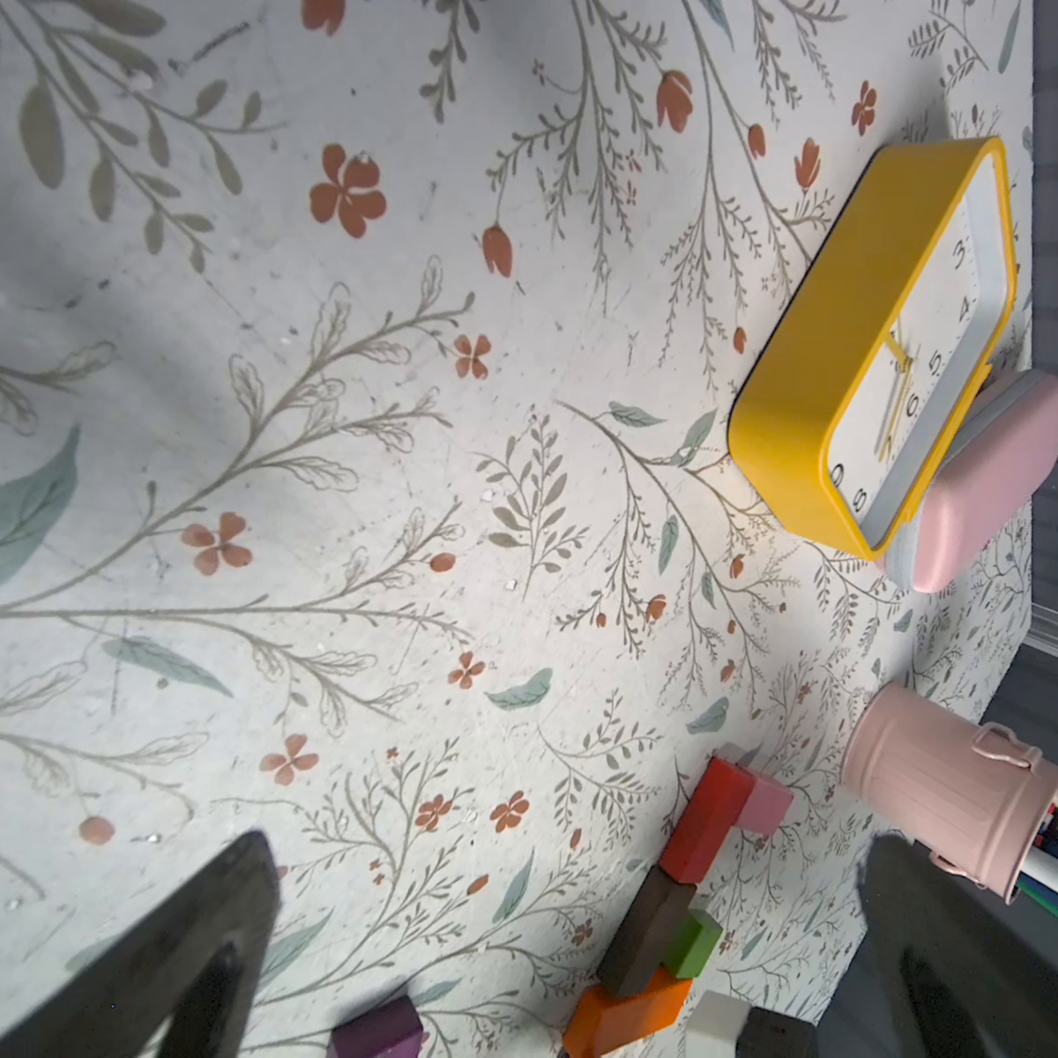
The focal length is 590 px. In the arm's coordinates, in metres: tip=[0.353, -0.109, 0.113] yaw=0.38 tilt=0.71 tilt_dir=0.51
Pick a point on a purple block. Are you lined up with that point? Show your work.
Purple block: at (390, 1019)
Spot straight below the gripper: (350, 623)
Offset right in the picture: about -0.008 m (as if seen from straight overhead; perspective puts the point's pixel right of the landing spot)
Offset up in the picture: about -0.144 m
Picture right, in the arm's axes = (cos(yaw), sin(yaw)) = (cos(0.38), sin(0.38)) = (0.929, 0.371)
Picture up, in the arm's axes = (-sin(yaw), cos(yaw)) = (-0.371, 0.929)
Move = offset right * picture right + offset up * picture up = -0.008 * (0.929, 0.371) + (-0.144) * (-0.371, 0.929) = (0.046, -0.137) m
New position = tip + move = (0.353, -0.109) + (0.046, -0.137) = (0.399, -0.246) m
Distance to move = sqrt(0.046^2 + (-0.137)^2) = 0.145 m
Lined up (within 0.02 m)? 0.145 >= 0.02, so no
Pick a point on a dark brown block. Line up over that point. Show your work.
Dark brown block: at (648, 927)
Spot straight below the gripper: (350, 623)
Offset right in the picture: about 0.115 m
Offset up in the picture: about -0.200 m
Picture right, in the arm's axes = (cos(yaw), sin(yaw)) = (cos(0.38), sin(0.38)) = (0.929, 0.371)
Picture up, in the arm's axes = (-sin(yaw), cos(yaw)) = (-0.371, 0.929)
Move = offset right * picture right + offset up * picture up = 0.115 * (0.929, 0.371) + (-0.200) * (-0.371, 0.929) = (0.181, -0.143) m
New position = tip + move = (0.353, -0.109) + (0.181, -0.143) = (0.534, -0.252) m
Distance to move = sqrt(0.181^2 + (-0.143)^2) = 0.231 m
Lined up before moving (within 0.02 m)? 0.231 >= 0.02, so no
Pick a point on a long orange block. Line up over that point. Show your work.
Long orange block: at (607, 1023)
Spot straight below the gripper: (350, 623)
Offset right in the picture: about 0.089 m
Offset up in the picture: about -0.241 m
Picture right, in the arm's axes = (cos(yaw), sin(yaw)) = (cos(0.38), sin(0.38)) = (0.929, 0.371)
Picture up, in the arm's axes = (-sin(yaw), cos(yaw)) = (-0.371, 0.929)
Move = offset right * picture right + offset up * picture up = 0.089 * (0.929, 0.371) + (-0.241) * (-0.371, 0.929) = (0.172, -0.191) m
New position = tip + move = (0.353, -0.109) + (0.172, -0.191) = (0.525, -0.300) m
Distance to move = sqrt(0.172^2 + (-0.191)^2) = 0.257 m
Lined up before moving (within 0.02 m)? 0.257 >= 0.02, so no
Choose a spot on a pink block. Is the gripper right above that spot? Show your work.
Pink block: at (771, 799)
Spot straight below the gripper: (350, 623)
Offset right in the picture: about 0.211 m
Offset up in the picture: about -0.179 m
Picture right, in the arm's axes = (cos(yaw), sin(yaw)) = (cos(0.38), sin(0.38)) = (0.929, 0.371)
Picture up, in the arm's axes = (-sin(yaw), cos(yaw)) = (-0.371, 0.929)
Move = offset right * picture right + offset up * picture up = 0.211 * (0.929, 0.371) + (-0.179) * (-0.371, 0.929) = (0.262, -0.088) m
New position = tip + move = (0.353, -0.109) + (0.262, -0.088) = (0.615, -0.197) m
Distance to move = sqrt(0.262^2 + (-0.088)^2) = 0.276 m
Lined up (within 0.02 m)? 0.276 >= 0.02, so no
